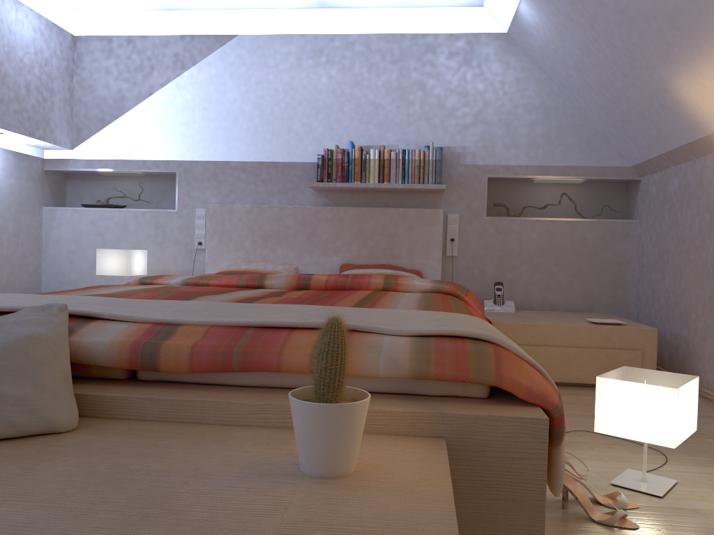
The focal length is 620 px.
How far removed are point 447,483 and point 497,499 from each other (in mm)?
306

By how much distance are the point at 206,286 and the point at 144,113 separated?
1865 mm

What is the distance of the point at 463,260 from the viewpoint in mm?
4265

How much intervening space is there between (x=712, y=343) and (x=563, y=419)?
217 centimetres

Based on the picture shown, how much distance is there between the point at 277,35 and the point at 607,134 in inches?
92.5

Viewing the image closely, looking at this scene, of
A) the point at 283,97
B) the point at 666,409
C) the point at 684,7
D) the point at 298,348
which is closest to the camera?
the point at 298,348

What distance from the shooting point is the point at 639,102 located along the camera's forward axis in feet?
11.1

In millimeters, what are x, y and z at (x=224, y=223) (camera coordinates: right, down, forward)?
(-924, -310, 4326)

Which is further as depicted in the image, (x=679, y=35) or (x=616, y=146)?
(x=616, y=146)

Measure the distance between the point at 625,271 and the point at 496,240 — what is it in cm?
88

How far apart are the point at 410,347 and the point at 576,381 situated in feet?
7.14

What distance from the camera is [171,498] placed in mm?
938

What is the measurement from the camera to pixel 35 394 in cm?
123

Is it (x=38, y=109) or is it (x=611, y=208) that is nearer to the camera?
(x=38, y=109)

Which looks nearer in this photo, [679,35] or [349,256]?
[679,35]

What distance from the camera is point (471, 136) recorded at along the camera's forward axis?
424cm

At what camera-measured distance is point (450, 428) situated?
1.28 metres

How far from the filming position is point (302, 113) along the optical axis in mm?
4355

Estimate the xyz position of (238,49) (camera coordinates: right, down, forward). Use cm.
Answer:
(-84, -155, 439)

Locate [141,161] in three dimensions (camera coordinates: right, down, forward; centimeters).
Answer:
(-156, -77, 448)

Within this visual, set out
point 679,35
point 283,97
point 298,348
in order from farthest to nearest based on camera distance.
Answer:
point 283,97 → point 679,35 → point 298,348

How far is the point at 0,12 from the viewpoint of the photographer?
12.2 ft

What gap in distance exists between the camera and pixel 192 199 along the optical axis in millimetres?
4451
